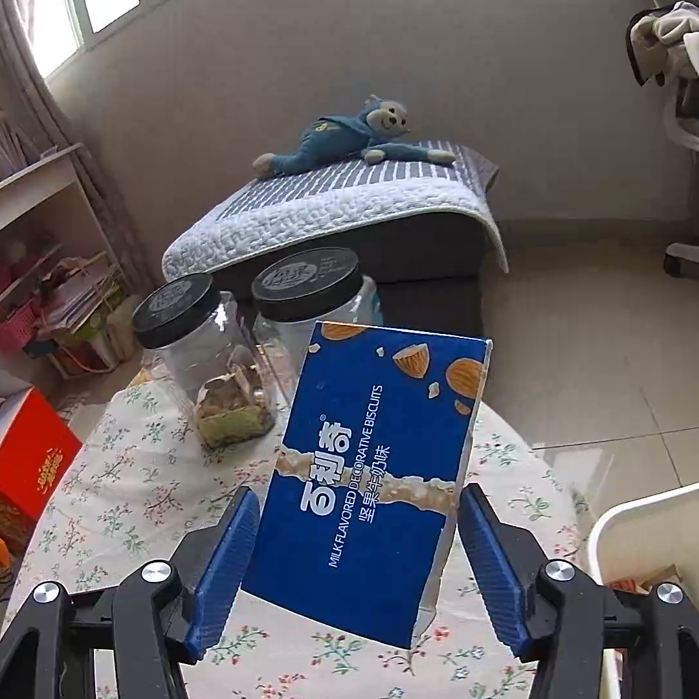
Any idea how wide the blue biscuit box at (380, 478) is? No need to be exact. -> Roughly 5cm.
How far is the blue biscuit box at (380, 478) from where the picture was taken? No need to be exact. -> The depth is 11cm.
